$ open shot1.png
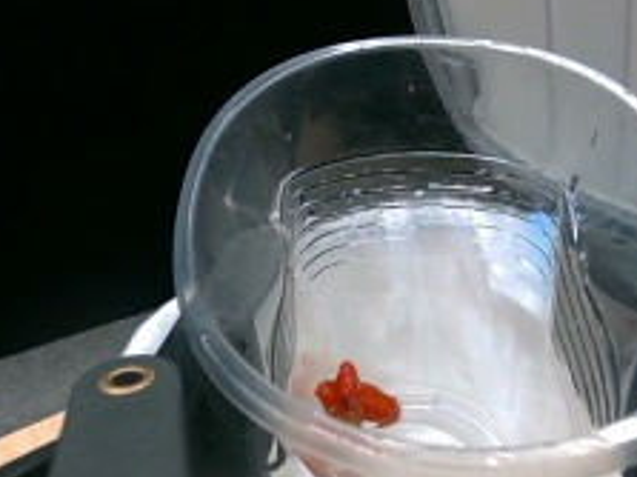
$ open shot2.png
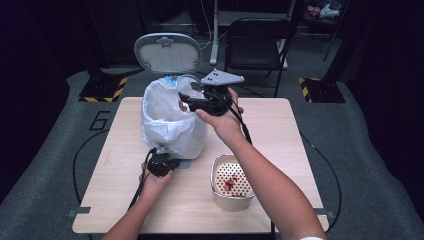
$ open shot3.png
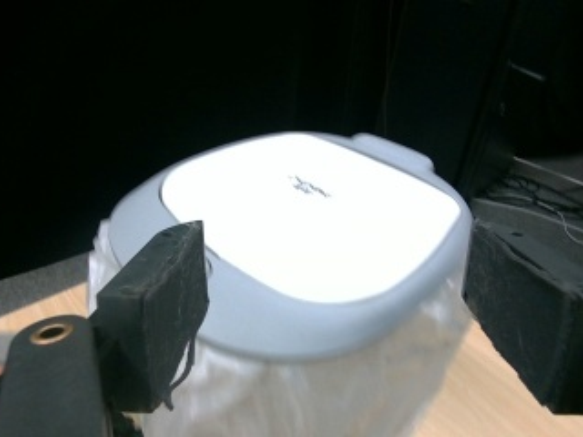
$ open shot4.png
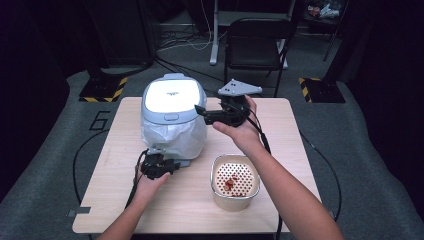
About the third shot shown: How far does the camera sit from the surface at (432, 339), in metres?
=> 0.23
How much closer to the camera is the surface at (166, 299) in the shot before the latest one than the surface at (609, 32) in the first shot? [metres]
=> 0.14
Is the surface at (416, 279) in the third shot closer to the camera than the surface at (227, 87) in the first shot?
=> yes
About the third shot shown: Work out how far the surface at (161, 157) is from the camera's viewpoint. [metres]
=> 1.37
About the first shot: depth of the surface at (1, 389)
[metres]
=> 1.36
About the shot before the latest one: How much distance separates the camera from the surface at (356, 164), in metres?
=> 0.31
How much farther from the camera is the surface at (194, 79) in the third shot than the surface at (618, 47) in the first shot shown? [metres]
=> 1.07
